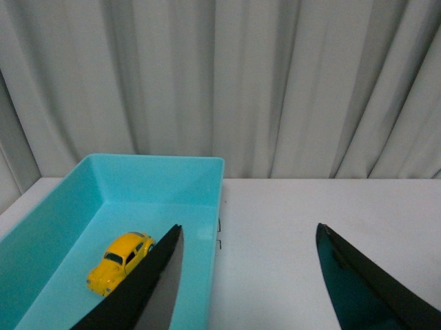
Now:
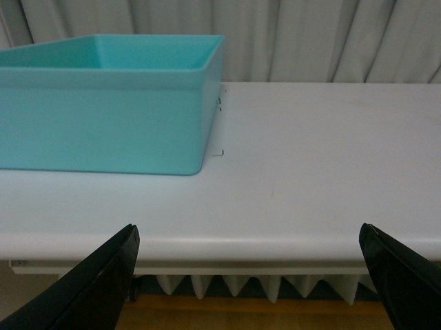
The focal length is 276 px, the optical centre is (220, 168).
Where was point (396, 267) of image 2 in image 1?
on the gripper
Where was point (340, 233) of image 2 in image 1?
hidden
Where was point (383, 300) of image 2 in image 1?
on the gripper
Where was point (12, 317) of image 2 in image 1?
on the gripper
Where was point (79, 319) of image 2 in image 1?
on the gripper
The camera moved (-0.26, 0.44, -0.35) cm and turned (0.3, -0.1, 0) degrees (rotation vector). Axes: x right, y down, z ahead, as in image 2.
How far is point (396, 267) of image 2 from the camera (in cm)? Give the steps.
In image 1: it moves with the camera, so can't triangulate
Estimated depth ≈ 8.0 cm
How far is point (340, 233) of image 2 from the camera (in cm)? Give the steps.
In image 1: hidden, so can't triangulate
Estimated depth ≈ 25.2 cm
